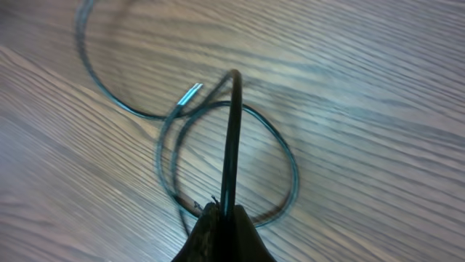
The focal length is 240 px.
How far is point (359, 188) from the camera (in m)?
0.20
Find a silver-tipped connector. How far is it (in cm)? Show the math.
Location: (189, 94)
Edge pixels: (179, 104), (200, 84)
Apparent size = sqrt((200 - 179)^2 + (104 - 84)^2) = 29 px
Actual size: about 2.9 cm
Distance = focal length * actual size / apparent size = 240 * 2.9 / 29 = 24.0 cm
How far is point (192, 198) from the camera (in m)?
0.24
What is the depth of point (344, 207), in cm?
20.6
